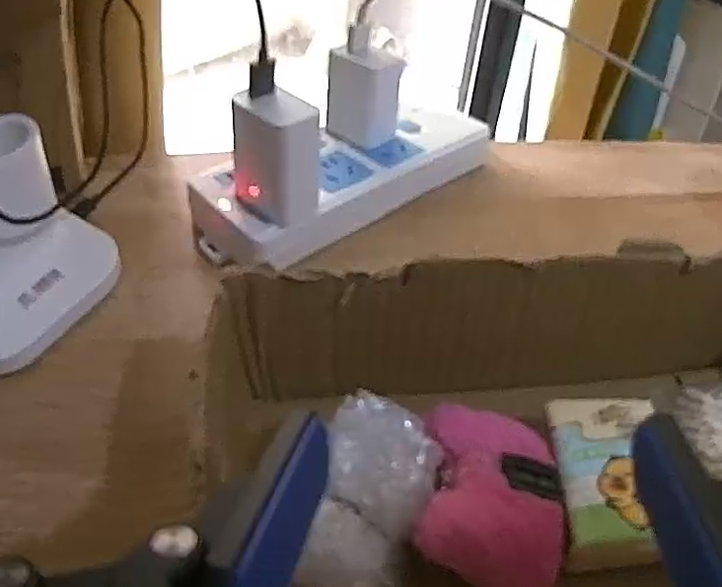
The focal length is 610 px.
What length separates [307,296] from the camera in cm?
21.3

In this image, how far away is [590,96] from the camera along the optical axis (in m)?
0.949

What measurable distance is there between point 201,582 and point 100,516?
158 mm

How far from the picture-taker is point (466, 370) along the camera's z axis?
0.803ft

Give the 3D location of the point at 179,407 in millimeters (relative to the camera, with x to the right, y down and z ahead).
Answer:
(-79, 48, 249)

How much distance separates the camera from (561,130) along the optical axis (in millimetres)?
993

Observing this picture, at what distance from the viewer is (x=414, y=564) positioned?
0.197 meters

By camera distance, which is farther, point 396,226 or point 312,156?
point 396,226

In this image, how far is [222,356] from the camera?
195 millimetres

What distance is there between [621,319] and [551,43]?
840 millimetres

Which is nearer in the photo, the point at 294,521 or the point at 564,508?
the point at 294,521

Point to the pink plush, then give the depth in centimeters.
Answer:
(492,505), 18.0 centimeters

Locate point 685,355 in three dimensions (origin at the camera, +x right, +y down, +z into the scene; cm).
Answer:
(15.2, 3.1, 25.5)

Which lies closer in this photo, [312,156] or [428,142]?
[312,156]

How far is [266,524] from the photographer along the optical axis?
9.1 centimetres

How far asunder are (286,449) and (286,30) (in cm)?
206.9

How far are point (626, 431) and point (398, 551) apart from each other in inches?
3.85

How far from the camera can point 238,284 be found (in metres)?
0.206
